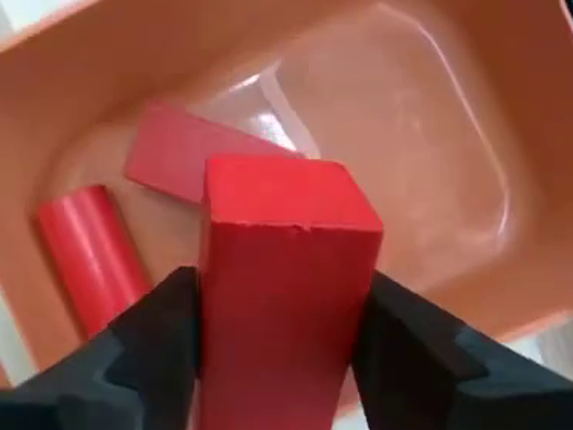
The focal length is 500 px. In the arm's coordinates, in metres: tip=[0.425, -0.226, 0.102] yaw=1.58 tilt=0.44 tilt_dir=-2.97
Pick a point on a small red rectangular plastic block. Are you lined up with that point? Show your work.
Small red rectangular plastic block: at (294, 231)
Spot straight below the gripper: (265, 289)
Error right in the image ≈ 0.003 m
Error up in the image ≈ 0.012 m
Image right, in the arm's axes = (cos(yaw), sin(yaw)) = (cos(1.58), sin(1.58)) = (-0.009, 1.000)
Image up, in the arm's axes = (-sin(yaw), cos(yaw)) = (-1.000, -0.009)
Move = error right × image right + error up × image up = 0.003 × (-0.009, 1.000) + 0.012 × (-1.000, -0.009) = (-0.012, 0.003) m
New position = tip + move = (0.425, -0.226) + (-0.012, 0.003) = (0.413, -0.223) m
Distance to move = √((-0.012)² + 0.003²) = 0.012 m
Lined up (within 0.02 m)? 0.012 < 0.02, so yes
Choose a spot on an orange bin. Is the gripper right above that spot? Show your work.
Orange bin: at (372, 42)
Spot straight below the gripper: (265, 289)
Error right in the image ≈ 0.045 m
Error up in the image ≈ 0.091 m
Image right, in the arm's axes = (cos(yaw), sin(yaw)) = (cos(1.58), sin(1.58)) = (-0.009, 1.000)
Image up, in the arm's axes = (-sin(yaw), cos(yaw)) = (-1.000, -0.009)
Move = error right × image right + error up × image up = 0.045 × (-0.009, 1.000) + 0.091 × (-1.000, -0.009) = (-0.091, 0.044) m
New position = tip + move = (0.425, -0.226) + (-0.091, 0.044) = (0.334, -0.182) m
Distance to move = √((-0.091)² + 0.044²) = 0.101 m
Lined up (within 0.02 m)? 0.101 ≥ 0.02, so no
